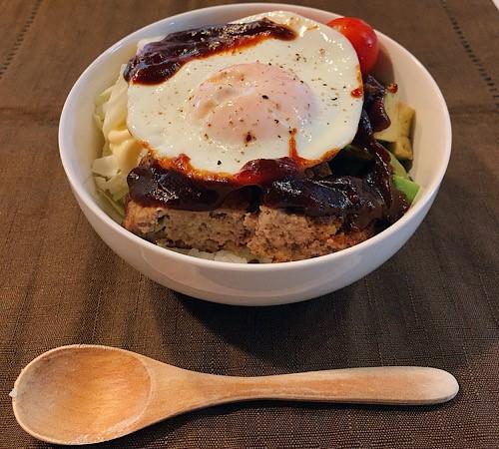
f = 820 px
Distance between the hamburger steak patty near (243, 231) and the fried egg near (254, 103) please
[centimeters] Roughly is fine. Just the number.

5

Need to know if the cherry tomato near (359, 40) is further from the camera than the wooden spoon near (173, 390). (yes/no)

Yes

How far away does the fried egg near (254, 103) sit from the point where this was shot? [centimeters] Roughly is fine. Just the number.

34

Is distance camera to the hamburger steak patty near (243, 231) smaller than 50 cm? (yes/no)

Yes

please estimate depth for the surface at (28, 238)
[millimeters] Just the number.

386

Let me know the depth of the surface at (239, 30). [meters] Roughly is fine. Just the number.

0.38

